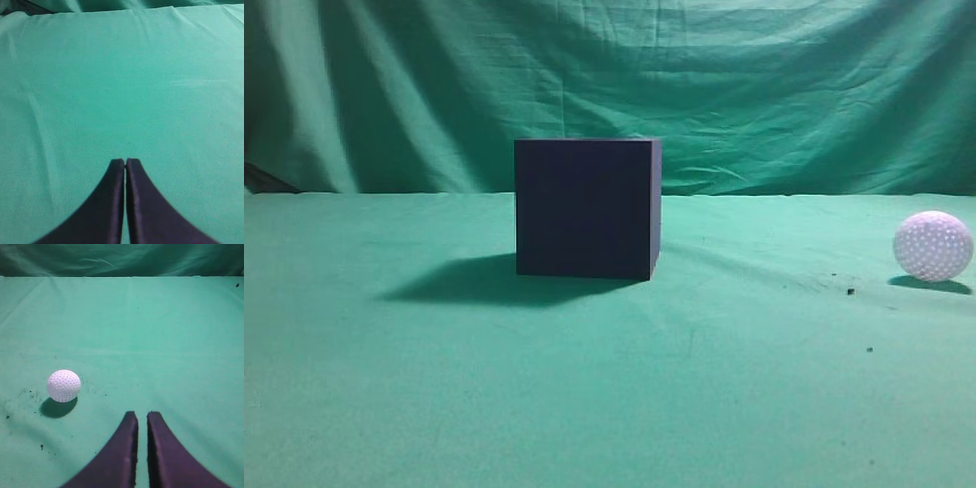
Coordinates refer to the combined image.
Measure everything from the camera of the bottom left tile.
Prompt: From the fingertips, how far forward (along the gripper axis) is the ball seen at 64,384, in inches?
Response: 6.2 in

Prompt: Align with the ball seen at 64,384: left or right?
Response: Left

